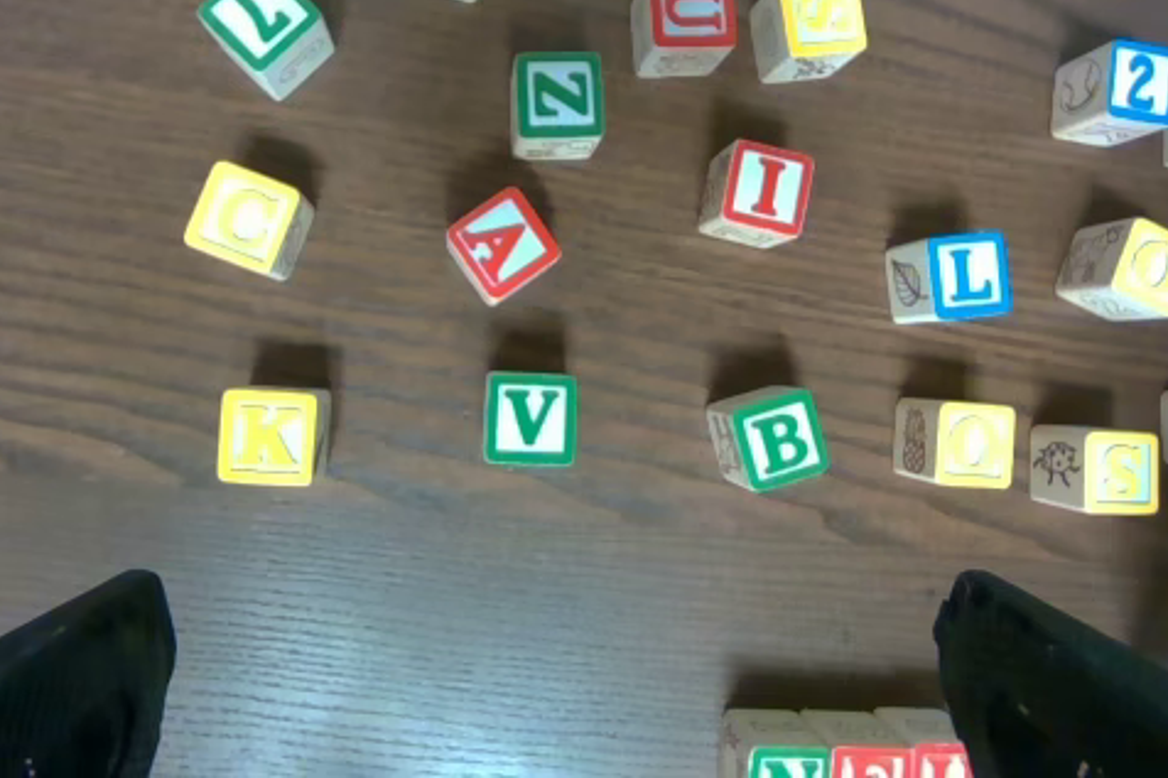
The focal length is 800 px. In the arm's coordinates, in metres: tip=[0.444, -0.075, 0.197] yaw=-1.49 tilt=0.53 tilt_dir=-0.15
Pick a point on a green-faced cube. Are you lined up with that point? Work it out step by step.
Green-faced cube: pixel (261, 18)
Where the gripper would land: (472, 460)
Offset right in the picture ≈ -0.073 m
Offset up in the picture ≈ 0.147 m
Picture right, in the arm's axes = (cos(yaw), sin(yaw)) = (cos(-1.49), sin(-1.49)) = (0.081, -0.997)
Picture up, in the arm's axes = (-sin(yaw), cos(yaw)) = (0.997, 0.081)
Move = offset right × picture right + offset up × picture up = -0.073 × (0.081, -0.997) + 0.147 × (0.997, 0.081) = (0.141, 0.085) m
Goal = tip + move = (0.444, -0.075) + (0.141, 0.085) = (0.585, 0.010) m
Length of the move = √(0.141² + 0.085²) = 0.165 m
Lined up (within 0.02 m)? 0.165 ≥ 0.02, so no
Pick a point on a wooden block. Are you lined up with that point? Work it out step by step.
Wooden block: pixel (251, 222)
Where the gripper would land: (472, 460)
Offset right in the picture ≈ -0.074 m
Offset up in the picture ≈ 0.079 m
Picture right, in the arm's axes = (cos(yaw), sin(yaw)) = (cos(-1.49), sin(-1.49)) = (0.081, -0.997)
Picture up, in the arm's axes = (-sin(yaw), cos(yaw)) = (0.997, 0.081)
Move = offset right × picture right + offset up × picture up = -0.074 × (0.081, -0.997) + 0.079 × (0.997, 0.081) = (0.073, 0.080) m
Goal = tip + move = (0.444, -0.075) + (0.073, 0.080) = (0.517, 0.005) m
Length of the move = √(0.073² + 0.080²) = 0.108 m
Lined up (within 0.02 m)? 0.108 ≥ 0.02, so no
